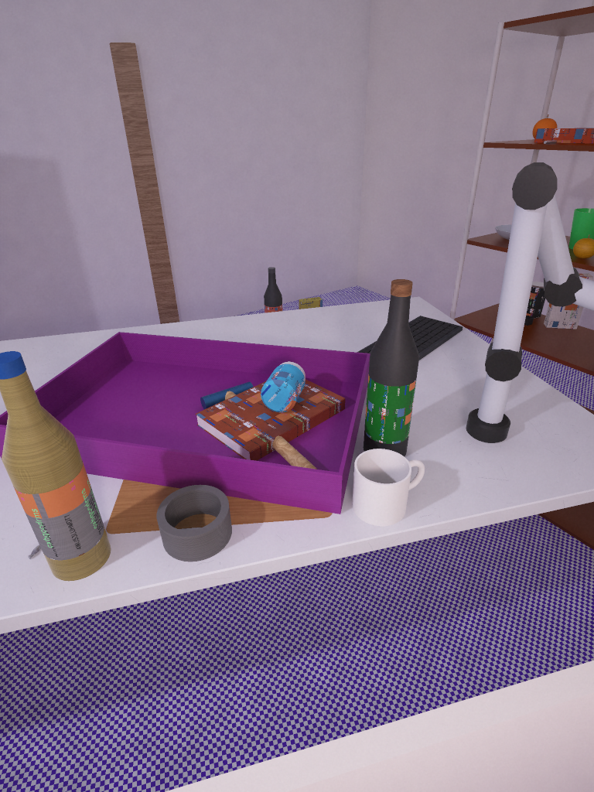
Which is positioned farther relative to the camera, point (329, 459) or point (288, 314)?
point (288, 314)

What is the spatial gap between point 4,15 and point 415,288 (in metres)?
2.750

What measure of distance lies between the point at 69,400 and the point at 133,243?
2122 millimetres

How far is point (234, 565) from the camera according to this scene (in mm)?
605

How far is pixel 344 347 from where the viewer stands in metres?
1.176

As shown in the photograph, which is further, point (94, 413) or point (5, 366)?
point (94, 413)

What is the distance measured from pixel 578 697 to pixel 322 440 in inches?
21.08

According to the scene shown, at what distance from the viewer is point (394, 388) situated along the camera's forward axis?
27.76 inches

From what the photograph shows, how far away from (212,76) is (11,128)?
112.8 centimetres

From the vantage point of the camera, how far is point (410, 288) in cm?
65.1

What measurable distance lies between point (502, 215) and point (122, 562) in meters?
2.853

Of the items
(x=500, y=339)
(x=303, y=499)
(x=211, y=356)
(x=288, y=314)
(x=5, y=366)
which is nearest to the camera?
(x=5, y=366)

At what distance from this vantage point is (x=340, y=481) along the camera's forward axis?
25.50 inches

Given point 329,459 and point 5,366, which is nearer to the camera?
point 5,366

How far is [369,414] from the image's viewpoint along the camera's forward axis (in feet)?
2.483

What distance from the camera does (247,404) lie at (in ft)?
2.938

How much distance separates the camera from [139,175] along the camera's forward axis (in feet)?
8.636

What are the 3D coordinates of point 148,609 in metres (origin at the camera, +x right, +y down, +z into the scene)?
(-0.443, 0.634, 1.361)

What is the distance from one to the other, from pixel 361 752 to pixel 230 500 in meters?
0.427

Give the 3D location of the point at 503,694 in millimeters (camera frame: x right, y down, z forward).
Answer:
(157, 226, 347)

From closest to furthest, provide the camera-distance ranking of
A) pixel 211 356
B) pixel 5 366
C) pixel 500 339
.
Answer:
1. pixel 5 366
2. pixel 500 339
3. pixel 211 356

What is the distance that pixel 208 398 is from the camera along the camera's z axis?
36.13 inches

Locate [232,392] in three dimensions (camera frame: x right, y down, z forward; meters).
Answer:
(-0.132, -0.007, 0.938)
